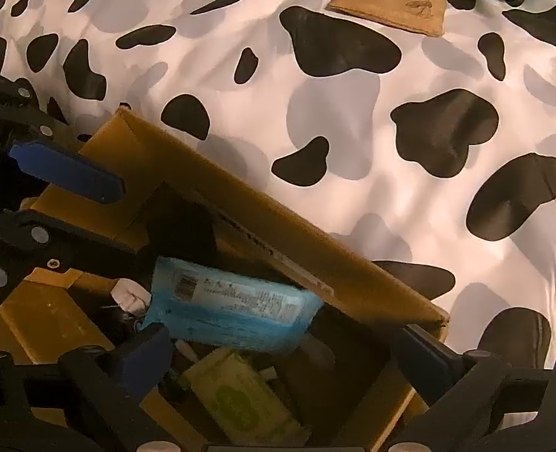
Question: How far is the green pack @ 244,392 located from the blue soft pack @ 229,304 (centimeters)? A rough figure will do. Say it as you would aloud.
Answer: Eight centimetres

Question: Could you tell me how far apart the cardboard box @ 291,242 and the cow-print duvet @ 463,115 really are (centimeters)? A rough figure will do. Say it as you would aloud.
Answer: Fifteen centimetres

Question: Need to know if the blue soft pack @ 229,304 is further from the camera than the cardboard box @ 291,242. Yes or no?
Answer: Yes

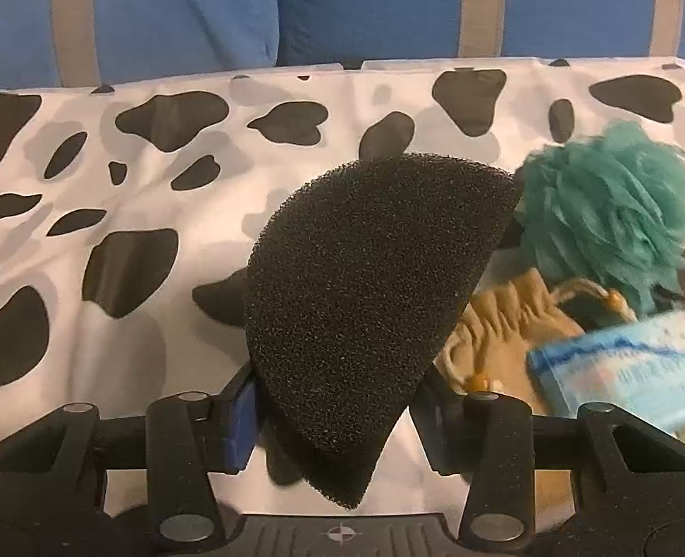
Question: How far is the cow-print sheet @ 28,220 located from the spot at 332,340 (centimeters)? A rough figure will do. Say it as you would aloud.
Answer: Thirty-six centimetres

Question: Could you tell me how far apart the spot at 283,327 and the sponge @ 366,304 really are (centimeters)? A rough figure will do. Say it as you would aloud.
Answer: Two centimetres

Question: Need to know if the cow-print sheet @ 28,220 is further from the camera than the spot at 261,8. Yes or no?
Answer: No

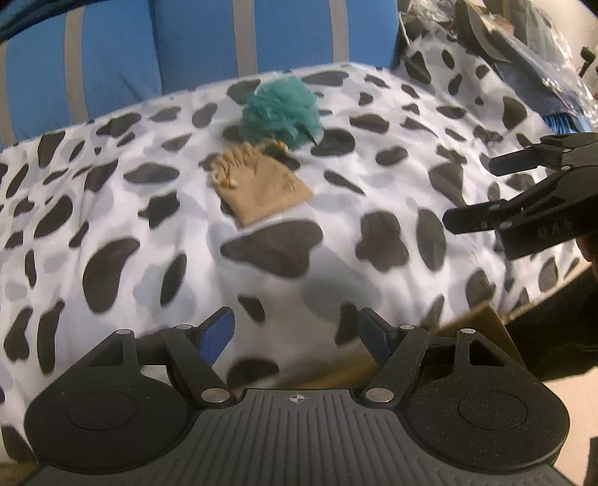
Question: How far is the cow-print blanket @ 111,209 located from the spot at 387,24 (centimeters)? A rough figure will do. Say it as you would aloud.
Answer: Seventy-three centimetres

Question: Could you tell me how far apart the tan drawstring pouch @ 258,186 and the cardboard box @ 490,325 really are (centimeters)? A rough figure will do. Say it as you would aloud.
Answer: Thirty-one centimetres

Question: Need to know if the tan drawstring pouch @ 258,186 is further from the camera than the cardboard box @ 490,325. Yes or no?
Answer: Yes

